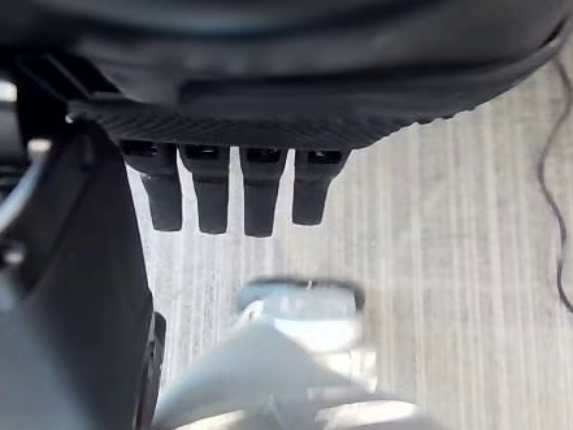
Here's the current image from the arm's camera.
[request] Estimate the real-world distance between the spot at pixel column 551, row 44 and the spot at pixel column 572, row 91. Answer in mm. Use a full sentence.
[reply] The real-world distance between the spot at pixel column 551, row 44 and the spot at pixel column 572, row 91 is approximately 636 mm.
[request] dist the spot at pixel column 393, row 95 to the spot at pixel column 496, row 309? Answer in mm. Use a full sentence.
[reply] The distance of the spot at pixel column 393, row 95 from the spot at pixel column 496, row 309 is about 568 mm.
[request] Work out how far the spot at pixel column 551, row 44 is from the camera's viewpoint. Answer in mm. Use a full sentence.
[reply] The z-distance from the camera to the spot at pixel column 551, row 44 is 65 mm.
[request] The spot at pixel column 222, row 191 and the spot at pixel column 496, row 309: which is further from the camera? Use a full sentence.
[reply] When the spot at pixel column 222, row 191 and the spot at pixel column 496, row 309 are compared by camera distance, the farther is the spot at pixel column 496, row 309.
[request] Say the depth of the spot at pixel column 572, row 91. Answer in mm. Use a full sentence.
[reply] The estimated depth of the spot at pixel column 572, row 91 from the camera is 575 mm.
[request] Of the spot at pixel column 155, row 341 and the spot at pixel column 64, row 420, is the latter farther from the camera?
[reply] no
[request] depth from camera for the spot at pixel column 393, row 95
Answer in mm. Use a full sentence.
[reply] Along the camera's viewing axis, the spot at pixel column 393, row 95 is 67 mm out.
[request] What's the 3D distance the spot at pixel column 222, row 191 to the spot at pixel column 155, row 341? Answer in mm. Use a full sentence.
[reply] The spot at pixel column 222, row 191 and the spot at pixel column 155, row 341 sit about 68 mm from each other.
